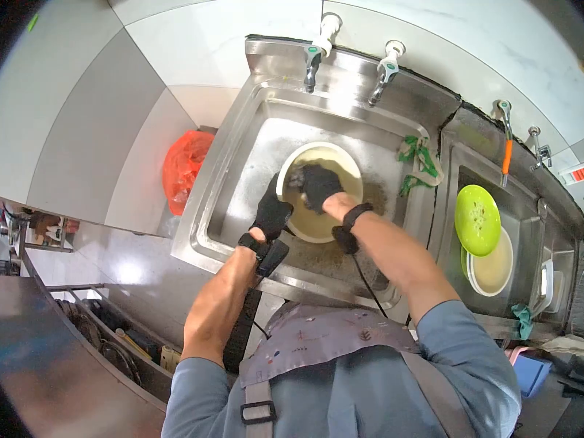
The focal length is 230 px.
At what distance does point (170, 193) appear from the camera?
2.975 ft

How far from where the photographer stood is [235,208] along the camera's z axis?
0.63 metres

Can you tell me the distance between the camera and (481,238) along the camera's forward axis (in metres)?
0.51

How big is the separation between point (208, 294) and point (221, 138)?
1.282ft

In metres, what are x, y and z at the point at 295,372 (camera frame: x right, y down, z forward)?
(0.002, 0.177, 0.216)

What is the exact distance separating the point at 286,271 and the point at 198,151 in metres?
0.69

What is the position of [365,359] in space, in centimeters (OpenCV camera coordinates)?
(8.2, 16.1, 21.0)

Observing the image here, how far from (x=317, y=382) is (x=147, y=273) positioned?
1.80m

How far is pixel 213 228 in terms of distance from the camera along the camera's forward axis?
1.789ft

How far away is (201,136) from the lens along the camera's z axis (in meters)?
0.99

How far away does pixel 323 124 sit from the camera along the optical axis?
64.8cm

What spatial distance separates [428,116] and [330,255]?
0.51 metres

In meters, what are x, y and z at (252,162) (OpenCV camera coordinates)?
(-0.117, -0.168, 0.643)

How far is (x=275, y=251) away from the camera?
0.41 m

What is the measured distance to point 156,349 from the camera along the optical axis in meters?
1.15

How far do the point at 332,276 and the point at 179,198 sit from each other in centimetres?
71.3

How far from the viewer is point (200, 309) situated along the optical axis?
331mm

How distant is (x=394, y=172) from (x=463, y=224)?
26.6 centimetres
